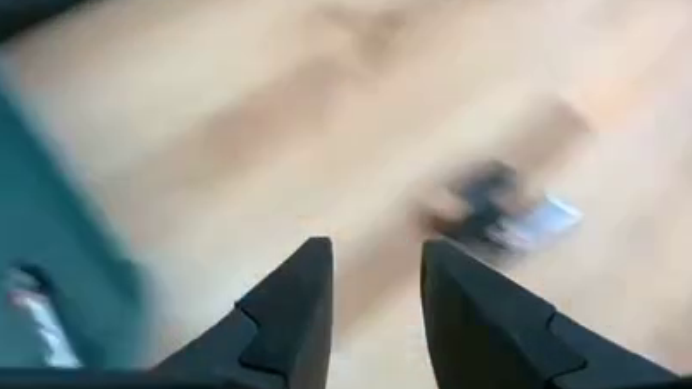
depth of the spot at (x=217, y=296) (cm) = 24.9
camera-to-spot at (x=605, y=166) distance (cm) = 30.3
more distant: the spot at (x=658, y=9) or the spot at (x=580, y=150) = spot at (x=658, y=9)
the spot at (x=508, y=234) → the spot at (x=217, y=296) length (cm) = 14.0
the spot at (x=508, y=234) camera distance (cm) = 27.1
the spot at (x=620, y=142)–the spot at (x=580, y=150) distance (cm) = 2.5
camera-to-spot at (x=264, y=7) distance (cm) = 30.9
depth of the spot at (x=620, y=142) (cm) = 31.0
